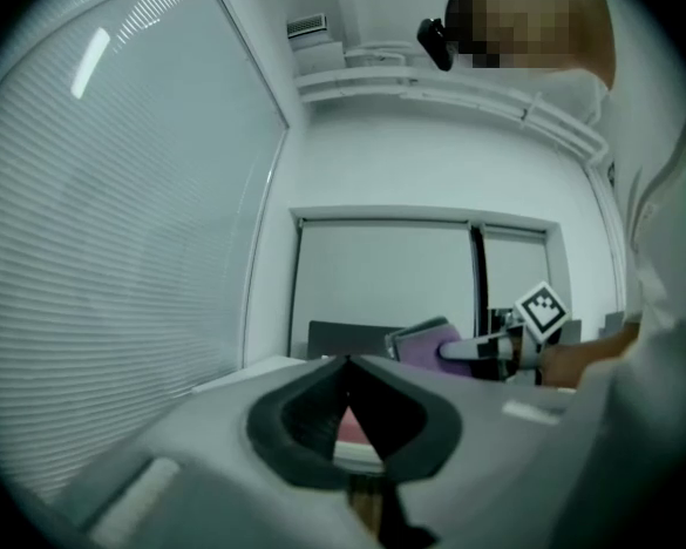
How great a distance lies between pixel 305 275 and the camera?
4.172 ft

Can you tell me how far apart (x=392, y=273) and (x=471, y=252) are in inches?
25.30

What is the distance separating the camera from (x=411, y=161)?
1.169m

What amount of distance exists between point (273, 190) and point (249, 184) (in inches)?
9.02

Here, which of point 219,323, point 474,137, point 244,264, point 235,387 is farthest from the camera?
point 474,137

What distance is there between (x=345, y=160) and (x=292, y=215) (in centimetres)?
60.8

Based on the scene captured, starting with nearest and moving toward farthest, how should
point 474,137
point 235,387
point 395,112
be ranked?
1. point 235,387
2. point 474,137
3. point 395,112

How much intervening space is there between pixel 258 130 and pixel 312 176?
525 millimetres

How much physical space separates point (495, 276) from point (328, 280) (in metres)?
1.264

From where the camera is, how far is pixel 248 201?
848 mm

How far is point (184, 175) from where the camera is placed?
0.472m

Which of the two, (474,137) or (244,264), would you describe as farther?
(474,137)

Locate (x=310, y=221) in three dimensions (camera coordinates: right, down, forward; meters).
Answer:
(-0.260, -0.425, 1.354)

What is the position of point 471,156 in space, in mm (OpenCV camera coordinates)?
(1072, -971, 1109)

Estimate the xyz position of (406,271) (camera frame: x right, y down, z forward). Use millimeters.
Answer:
(439, -20, 1188)

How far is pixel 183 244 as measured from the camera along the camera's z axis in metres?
0.523

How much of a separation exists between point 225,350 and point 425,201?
4.844 feet

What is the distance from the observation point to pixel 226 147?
63.8 cm

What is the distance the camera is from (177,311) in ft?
1.663

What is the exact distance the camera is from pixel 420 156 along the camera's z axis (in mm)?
1166

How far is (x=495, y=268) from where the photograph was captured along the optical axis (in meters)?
1.116

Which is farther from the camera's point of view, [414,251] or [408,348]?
[414,251]
